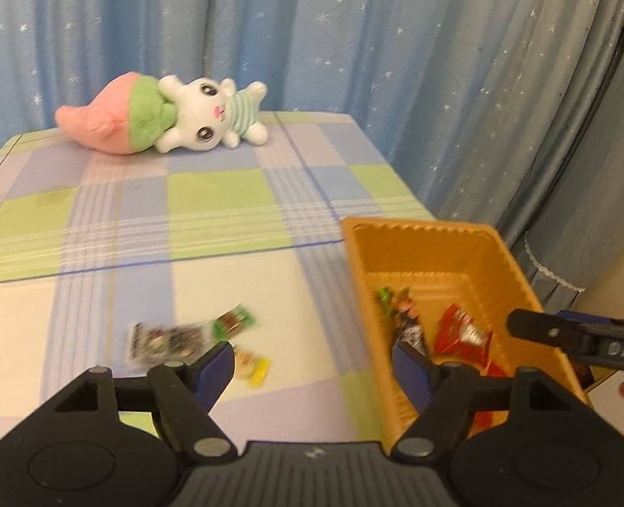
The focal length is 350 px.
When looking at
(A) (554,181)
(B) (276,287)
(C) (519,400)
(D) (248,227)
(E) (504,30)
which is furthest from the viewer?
(A) (554,181)

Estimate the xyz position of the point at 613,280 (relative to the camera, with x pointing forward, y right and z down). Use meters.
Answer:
(1.077, 1.300, 0.102)

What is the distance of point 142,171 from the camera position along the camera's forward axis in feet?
1.601

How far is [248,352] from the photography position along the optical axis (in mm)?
306

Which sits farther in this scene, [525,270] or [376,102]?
[525,270]

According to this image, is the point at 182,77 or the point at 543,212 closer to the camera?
the point at 182,77

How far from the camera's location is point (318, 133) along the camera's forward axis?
0.655m

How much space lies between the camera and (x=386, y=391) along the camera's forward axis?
241mm

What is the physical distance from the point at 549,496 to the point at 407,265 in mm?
385

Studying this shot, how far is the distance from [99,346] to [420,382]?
310 millimetres

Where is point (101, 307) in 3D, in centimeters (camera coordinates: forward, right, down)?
(31.7, -22.3, 5.6)

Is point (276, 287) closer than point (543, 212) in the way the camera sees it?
Yes

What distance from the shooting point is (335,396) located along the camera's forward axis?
0.299 m

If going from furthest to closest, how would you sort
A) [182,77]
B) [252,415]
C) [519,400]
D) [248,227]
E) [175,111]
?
[182,77]
[175,111]
[248,227]
[252,415]
[519,400]

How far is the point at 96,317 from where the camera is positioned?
0.309 metres

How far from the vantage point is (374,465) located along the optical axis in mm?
54

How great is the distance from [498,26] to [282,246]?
2.862 ft

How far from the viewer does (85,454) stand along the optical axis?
0.049 meters

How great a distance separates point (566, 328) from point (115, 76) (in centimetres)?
88.2

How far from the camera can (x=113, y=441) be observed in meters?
0.055

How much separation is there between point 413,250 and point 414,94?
0.662 meters

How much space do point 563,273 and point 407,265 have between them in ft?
3.513

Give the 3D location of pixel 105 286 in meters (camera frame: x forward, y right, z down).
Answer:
(0.337, -0.229, 0.035)
